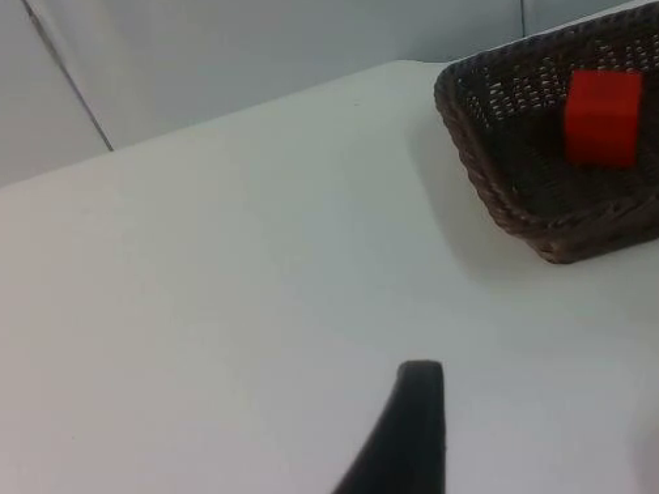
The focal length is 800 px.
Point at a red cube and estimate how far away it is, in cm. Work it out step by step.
Pixel: (603, 116)
Endpoints: (597, 165), (605, 71)
Size in the image = sqrt((605 - 597)**2 + (165 - 71)**2) = 94 px
True size ~ 6.8 cm
Depth = focal length * true size / size in the image = 800 * 6.8 / 94 = 57.9 cm
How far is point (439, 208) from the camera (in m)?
0.612
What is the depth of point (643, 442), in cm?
46.5
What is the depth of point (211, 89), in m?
0.701
